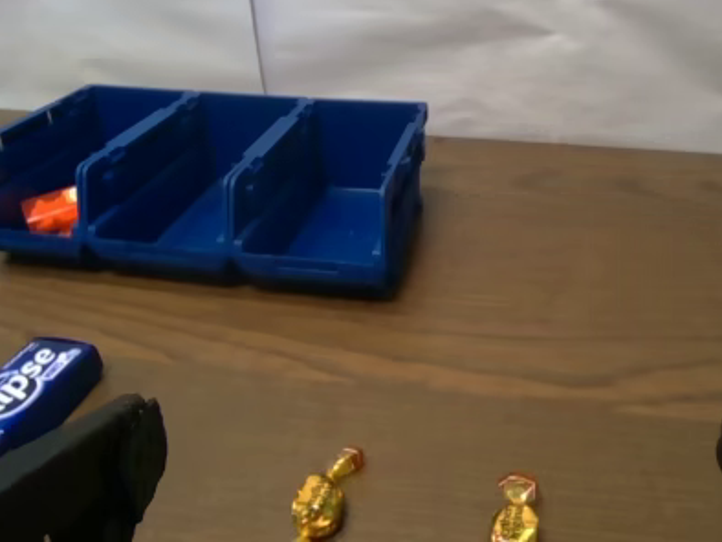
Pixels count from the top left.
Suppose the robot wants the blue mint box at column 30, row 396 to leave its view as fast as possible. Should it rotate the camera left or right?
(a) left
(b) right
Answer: (b)
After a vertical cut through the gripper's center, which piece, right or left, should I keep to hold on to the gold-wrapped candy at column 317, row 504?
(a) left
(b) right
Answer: (a)
